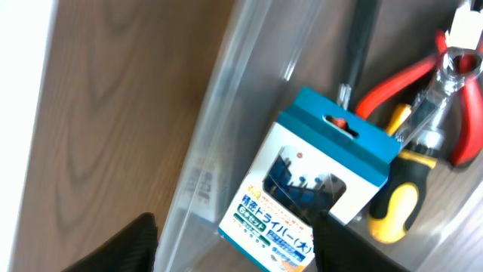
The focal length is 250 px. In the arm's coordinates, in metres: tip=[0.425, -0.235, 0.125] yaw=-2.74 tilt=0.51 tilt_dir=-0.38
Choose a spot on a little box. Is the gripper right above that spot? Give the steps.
Little box: pixel (319, 170)
Going straight down, the gripper lands at: (283, 175)
Offset right in the picture ≈ 0.024 m
Offset up in the picture ≈ 0.007 m
Picture right, in the arm's axes = (cos(yaw), sin(yaw)) = (cos(-2.74), sin(-2.74)) = (-0.920, -0.391)
Picture up, in the arm's axes = (-sin(yaw), cos(yaw)) = (0.391, -0.920)
Move = offset right × picture right + offset up × picture up = 0.024 × (-0.920, -0.391) + 0.007 × (0.391, -0.920) = (-0.019, -0.016) m
New position = tip + move = (0.425, -0.235) + (-0.019, -0.016) = (0.406, -0.251) m
Distance to move = √((-0.019)² + (-0.016)²) = 0.025 m
Lined up (within 0.02 m)? 0.025 ≥ 0.02, so no
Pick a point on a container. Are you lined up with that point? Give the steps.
Container: pixel (253, 86)
Going straight down, the gripper lands at: (283, 175)
Offset right in the picture ≈ -0.040 m
Offset up in the picture ≈ 0.066 m
Picture right, in the arm's axes = (cos(yaw), sin(yaw)) = (cos(-2.74), sin(-2.74)) = (-0.920, -0.391)
Picture up, in the arm's axes = (-sin(yaw), cos(yaw)) = (0.391, -0.920)
Move = offset right × picture right + offset up × picture up = -0.040 × (-0.920, -0.391) + 0.066 × (0.391, -0.920) = (0.063, -0.045) m
New position = tip + move = (0.425, -0.235) + (0.063, -0.045) = (0.488, -0.280) m
Distance to move = √(0.063² + (-0.045)²) = 0.077 m
Lined up (within 0.02 m)? 0.077 ≥ 0.02, so no
